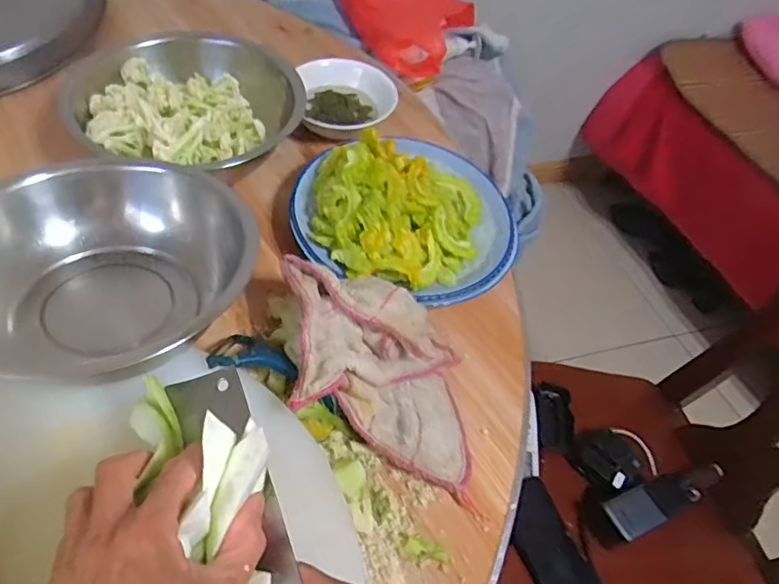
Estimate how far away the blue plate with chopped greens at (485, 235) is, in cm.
59.7
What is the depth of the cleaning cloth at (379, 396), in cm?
48.3
